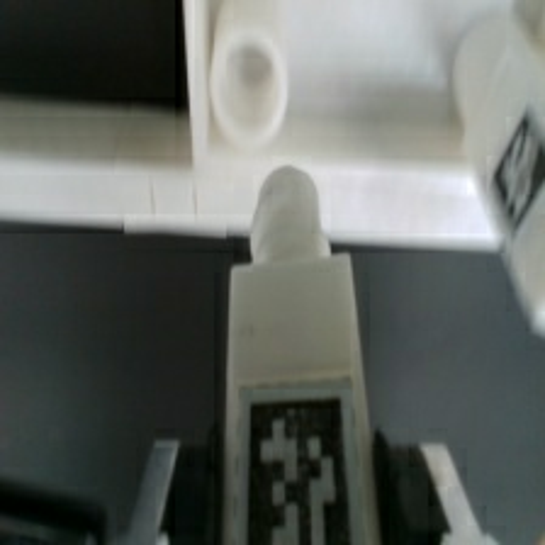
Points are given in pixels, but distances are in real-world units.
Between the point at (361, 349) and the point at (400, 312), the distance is 31 mm.
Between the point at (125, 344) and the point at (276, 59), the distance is 173 mm.
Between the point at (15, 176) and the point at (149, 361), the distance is 120 mm.
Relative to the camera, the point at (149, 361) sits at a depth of 278 mm.
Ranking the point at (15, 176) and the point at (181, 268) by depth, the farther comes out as the point at (181, 268).
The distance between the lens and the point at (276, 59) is 159 mm.
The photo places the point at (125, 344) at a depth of 271 mm.
